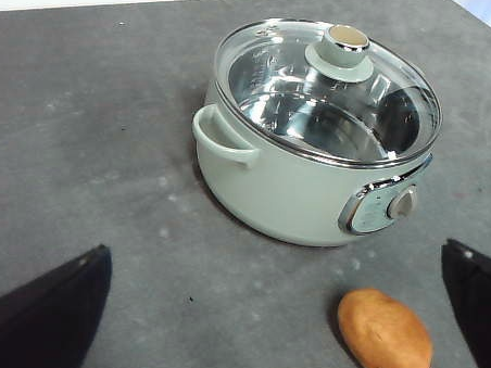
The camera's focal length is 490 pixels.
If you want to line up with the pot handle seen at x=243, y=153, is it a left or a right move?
Left

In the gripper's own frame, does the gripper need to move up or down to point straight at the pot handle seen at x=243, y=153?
Down

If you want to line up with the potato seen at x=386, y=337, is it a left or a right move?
Right

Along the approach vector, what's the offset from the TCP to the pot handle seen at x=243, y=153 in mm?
289 millimeters

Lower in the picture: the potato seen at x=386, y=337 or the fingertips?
The potato seen at x=386, y=337

